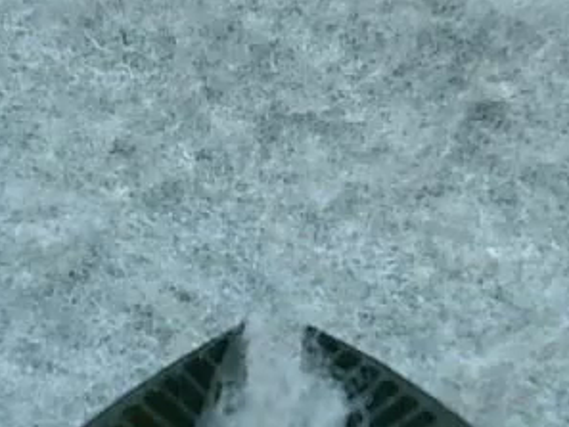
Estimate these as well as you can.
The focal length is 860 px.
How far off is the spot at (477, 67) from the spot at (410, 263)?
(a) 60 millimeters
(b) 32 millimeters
b
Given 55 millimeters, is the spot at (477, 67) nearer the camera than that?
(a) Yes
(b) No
b
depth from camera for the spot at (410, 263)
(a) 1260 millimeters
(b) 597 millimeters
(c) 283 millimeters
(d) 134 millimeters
d
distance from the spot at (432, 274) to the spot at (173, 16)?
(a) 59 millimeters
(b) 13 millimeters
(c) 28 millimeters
a
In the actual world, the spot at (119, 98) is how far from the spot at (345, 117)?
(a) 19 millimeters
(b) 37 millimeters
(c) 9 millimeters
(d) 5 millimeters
b
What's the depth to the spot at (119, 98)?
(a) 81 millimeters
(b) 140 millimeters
b
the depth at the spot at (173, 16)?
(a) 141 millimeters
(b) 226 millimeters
a
